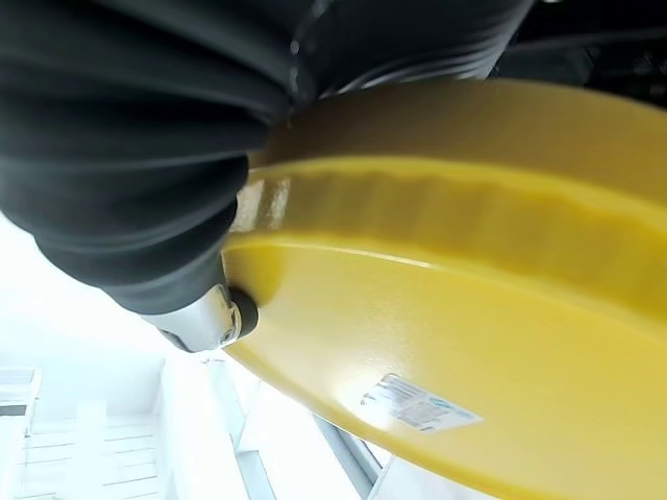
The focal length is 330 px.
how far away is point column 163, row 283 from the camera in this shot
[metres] 0.07 m
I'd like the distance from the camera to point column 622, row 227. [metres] 0.05 m
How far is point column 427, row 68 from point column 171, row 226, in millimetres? 65 mm
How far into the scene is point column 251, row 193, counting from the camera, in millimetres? 82 mm
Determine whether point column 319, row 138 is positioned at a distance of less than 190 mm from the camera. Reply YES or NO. YES
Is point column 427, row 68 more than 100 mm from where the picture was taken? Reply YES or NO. NO
